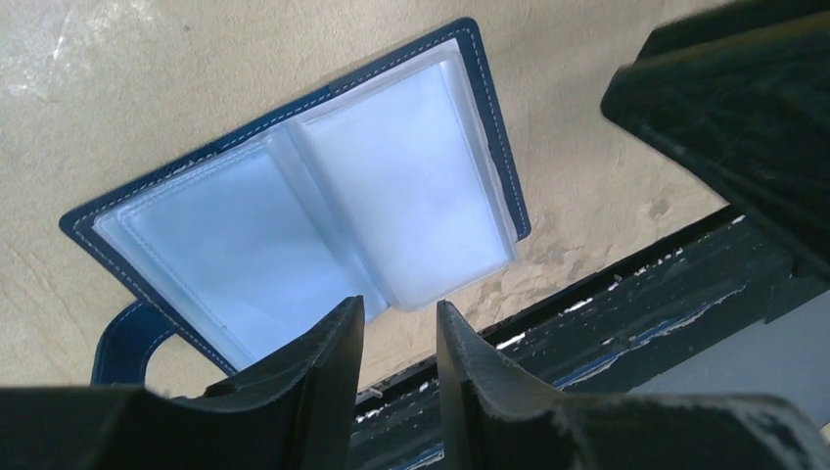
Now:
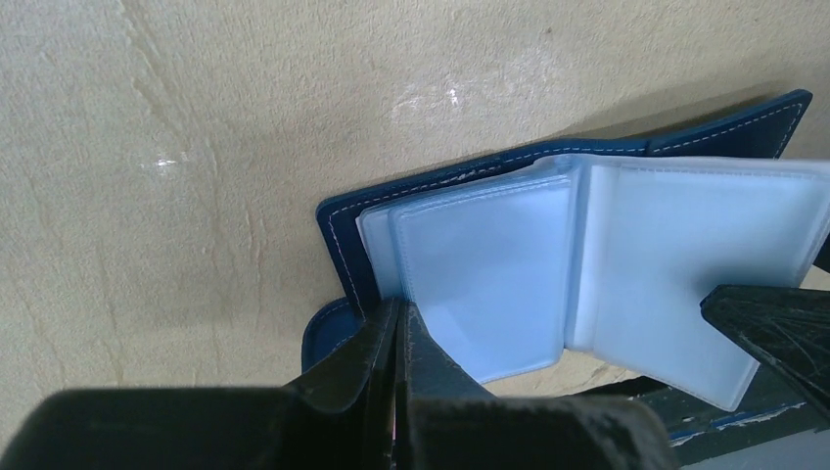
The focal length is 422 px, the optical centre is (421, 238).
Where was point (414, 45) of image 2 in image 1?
[70, 75]
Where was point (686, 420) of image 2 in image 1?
[606, 343]
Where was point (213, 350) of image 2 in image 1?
[61, 376]
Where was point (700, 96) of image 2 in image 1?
[382, 38]
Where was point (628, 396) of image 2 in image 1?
[521, 332]
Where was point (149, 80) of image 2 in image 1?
out of view
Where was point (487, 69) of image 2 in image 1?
[152, 75]
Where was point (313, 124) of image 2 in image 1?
[24, 163]
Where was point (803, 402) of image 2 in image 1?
[725, 296]
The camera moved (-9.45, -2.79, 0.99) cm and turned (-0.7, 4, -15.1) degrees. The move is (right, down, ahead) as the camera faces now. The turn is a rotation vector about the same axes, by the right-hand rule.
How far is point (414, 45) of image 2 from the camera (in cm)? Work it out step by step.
In image 1: (70, 75)
Lens distortion: small
Corrected for the turn = (70, 75) rotated by (0.7, -4, 15.1) degrees = (76, -37)
Parallax in x = 76 - 414 = -338 px
Pixels from centre = 76 - 421 = -345 px
Depth = (focal length · move right - pixels from centre · move ahead) / parallax = (422 · (-9.45) - (-345) · 0.99) / (-338) = (-3987.9 - (-341.55)) / (-338) = -3646.35 / (-338) = 10.8 cm
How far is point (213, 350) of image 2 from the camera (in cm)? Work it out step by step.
In image 1: (61, 376)
Lens distortion: small
Corrected for the turn = (61, 376) rotated by (0.7, -4, 15.1) degrees = (-17, 271)
Parallax in x = -17 - 213 = -230 px
Pixels from centre = -17 - 421 = -438 px
Depth = (focal length · move right - pixels from centre · move ahead) / parallax = (422 · (-9.45) - (-438) · 0.99) / (-230) = (-3987.9 - (-433.62)) / (-230) = -3554.28 / (-230) = 15.5 cm
